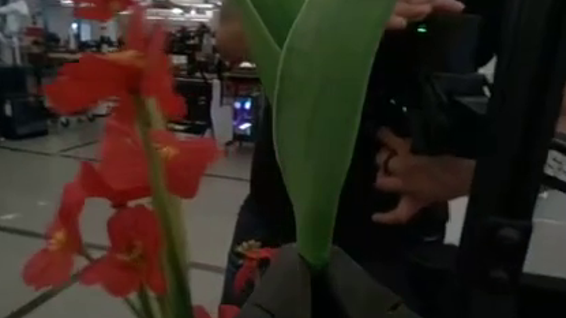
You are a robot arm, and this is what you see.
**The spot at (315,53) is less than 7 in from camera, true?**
Yes.

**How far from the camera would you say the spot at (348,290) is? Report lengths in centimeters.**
7.9 cm from the camera.

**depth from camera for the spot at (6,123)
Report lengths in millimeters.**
It's 4666 mm away.

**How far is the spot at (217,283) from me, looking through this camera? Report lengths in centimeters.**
Estimated at 217.6 cm.

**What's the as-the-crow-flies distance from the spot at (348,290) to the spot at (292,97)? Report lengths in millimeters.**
I'd say 40 mm.

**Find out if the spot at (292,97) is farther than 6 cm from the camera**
Yes.

